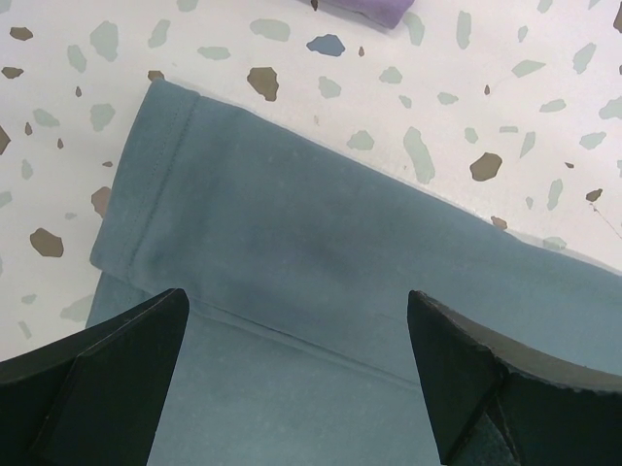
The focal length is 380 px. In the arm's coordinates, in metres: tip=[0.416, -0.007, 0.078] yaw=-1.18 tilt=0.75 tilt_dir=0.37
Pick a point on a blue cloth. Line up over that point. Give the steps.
Blue cloth: pixel (296, 249)
Going straight down, the gripper lands at: (298, 269)
Gap right in the picture: about -0.001 m
Gap up in the picture: about 0.011 m
Picture right, in the arm's axes = (cos(yaw), sin(yaw)) = (cos(-1.18), sin(-1.18)) = (0.381, -0.925)
Picture up, in the arm's axes = (-sin(yaw), cos(yaw)) = (0.925, 0.381)
Move = gap right * picture right + gap up * picture up = -0.001 * (0.381, -0.925) + 0.011 * (0.925, 0.381) = (0.010, 0.005) m
Target = tip + move = (0.416, -0.007) + (0.010, 0.005) = (0.426, -0.002) m
Length of the move = sqrt(0.010^2 + 0.005^2) = 0.011 m
Lined up before moving (within 0.02 m)? 0.011 < 0.02, so yes
